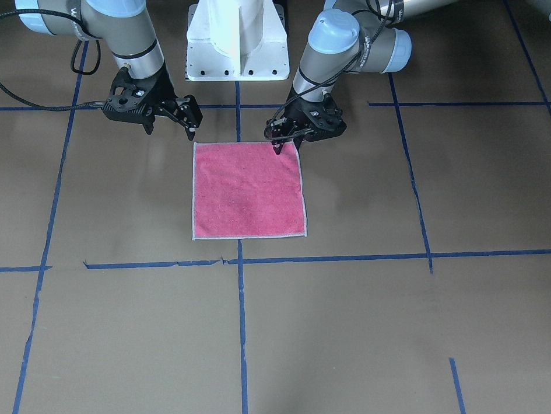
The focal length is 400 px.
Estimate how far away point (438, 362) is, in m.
0.76
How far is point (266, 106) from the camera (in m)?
1.00
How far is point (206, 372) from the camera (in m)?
0.75
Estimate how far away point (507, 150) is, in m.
0.97
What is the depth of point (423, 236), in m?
0.88
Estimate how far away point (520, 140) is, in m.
0.99
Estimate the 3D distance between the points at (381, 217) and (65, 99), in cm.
79.9
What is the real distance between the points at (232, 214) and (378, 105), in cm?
47.0
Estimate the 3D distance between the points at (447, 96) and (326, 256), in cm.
55.1
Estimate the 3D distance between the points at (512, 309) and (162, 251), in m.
0.73
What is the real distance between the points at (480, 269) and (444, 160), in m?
0.27
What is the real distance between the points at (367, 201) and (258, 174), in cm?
25.4
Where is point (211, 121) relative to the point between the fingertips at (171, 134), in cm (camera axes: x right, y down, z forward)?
6.3, -6.0, 14.8
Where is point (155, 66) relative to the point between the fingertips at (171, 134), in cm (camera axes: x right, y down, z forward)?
1.7, -7.5, -17.4
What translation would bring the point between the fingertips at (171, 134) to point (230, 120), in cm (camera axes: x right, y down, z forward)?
10.6, -6.2, 15.0
